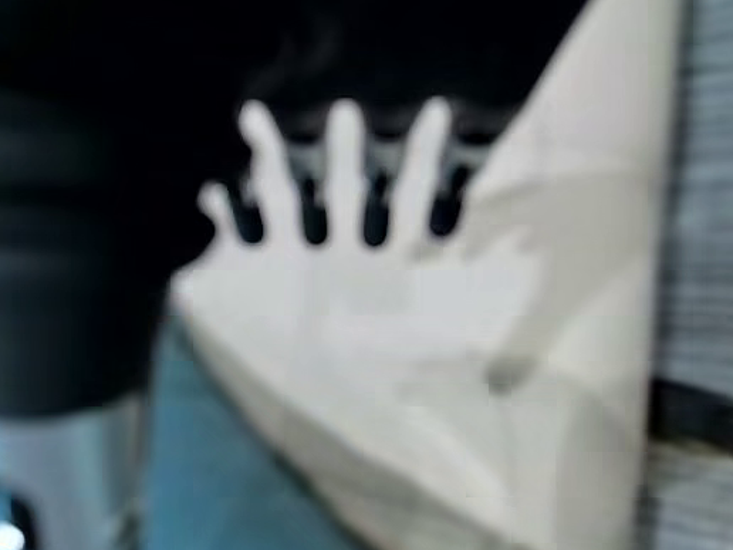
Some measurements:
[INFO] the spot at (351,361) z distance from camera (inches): 11
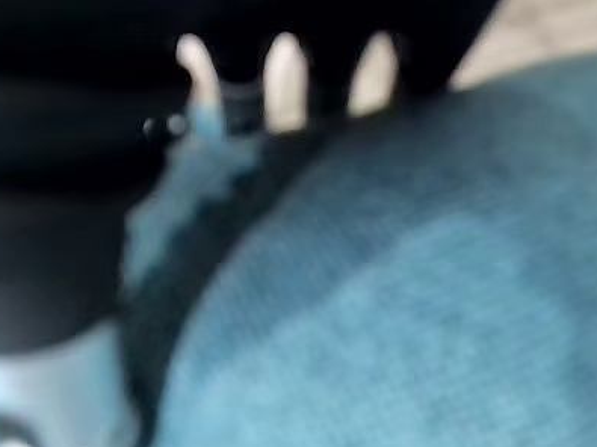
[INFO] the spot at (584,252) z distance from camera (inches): 3
